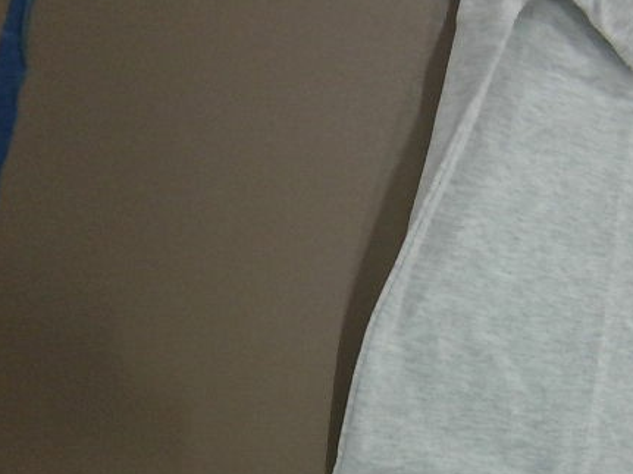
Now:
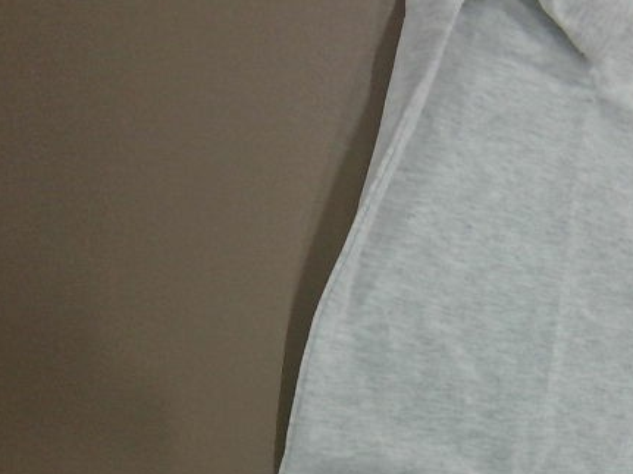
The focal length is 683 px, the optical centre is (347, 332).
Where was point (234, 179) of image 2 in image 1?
[289, 193]
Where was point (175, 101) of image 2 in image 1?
[234, 117]
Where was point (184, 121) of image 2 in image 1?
[242, 136]
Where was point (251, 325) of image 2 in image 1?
[305, 336]
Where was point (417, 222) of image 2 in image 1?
[466, 234]
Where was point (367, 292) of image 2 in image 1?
[417, 304]
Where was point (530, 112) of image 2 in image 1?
[577, 124]
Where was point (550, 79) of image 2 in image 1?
[596, 92]
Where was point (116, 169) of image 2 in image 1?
[178, 184]
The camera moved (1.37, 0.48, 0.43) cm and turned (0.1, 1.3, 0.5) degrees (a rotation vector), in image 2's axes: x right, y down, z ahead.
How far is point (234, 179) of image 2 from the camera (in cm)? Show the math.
In image 1: (289, 193)
Lens distortion: small
Corrected for the turn = (289, 193) rotated by (-0.1, -1.3, -0.5) degrees = (272, 195)
Parallax in x = 272 − 234 = 38 px
Pixels from centre = 272 − 347 = -75 px
Depth = (focal length × move right − pixels from centre × move ahead) ÷ parallax = (683 × 1.37 − (-75) × 0.43) ÷ 38 = (935.71 − (-32.25)) ÷ 38 = 967.96 ÷ 38 = 25.5 cm
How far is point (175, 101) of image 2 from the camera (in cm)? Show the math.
In image 1: (234, 117)
Lens distortion: small
Corrected for the turn = (234, 117) rotated by (-0.1, -1.3, -0.5) degrees = (216, 119)
Parallax in x = 216 − 175 = 41 px
Pixels from centre = 216 − 347 = -131 px
Depth = (focal length × move right − pixels from centre × move ahead) ÷ parallax = (683 × 1.37 − (-131) × 0.43) ÷ 41 = (935.71 − (-56.33)) ÷ 41 = 992.04 ÷ 41 = 24.2 cm
